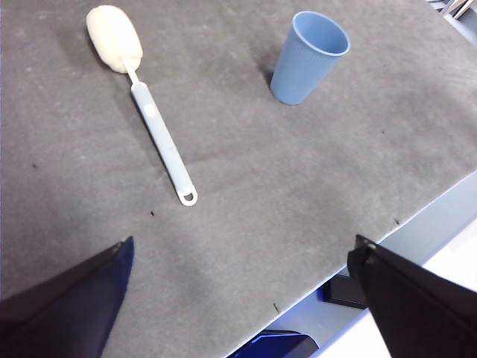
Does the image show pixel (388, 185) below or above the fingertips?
above
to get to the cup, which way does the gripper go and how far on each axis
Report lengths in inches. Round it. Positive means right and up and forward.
(3, 2, 14)
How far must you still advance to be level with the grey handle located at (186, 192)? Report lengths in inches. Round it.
9
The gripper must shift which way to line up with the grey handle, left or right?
left
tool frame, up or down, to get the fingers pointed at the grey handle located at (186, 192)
down
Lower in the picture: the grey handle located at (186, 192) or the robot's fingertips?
the robot's fingertips
